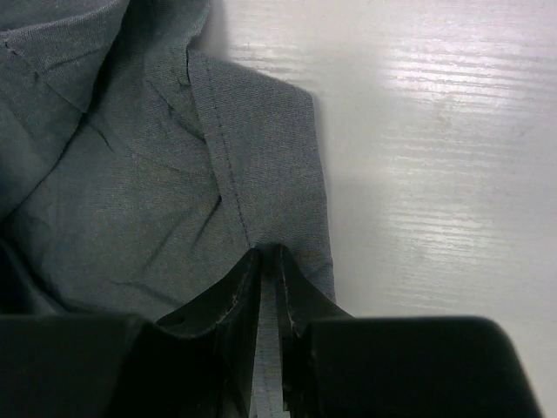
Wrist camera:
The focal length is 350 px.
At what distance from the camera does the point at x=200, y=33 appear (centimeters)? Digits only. 12.9
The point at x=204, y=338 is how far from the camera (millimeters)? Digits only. 52
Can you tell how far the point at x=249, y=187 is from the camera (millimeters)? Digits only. 134
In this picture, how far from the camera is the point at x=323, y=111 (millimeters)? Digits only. 129
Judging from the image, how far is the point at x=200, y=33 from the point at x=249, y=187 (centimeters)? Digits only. 6.1
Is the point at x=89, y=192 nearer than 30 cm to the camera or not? Yes
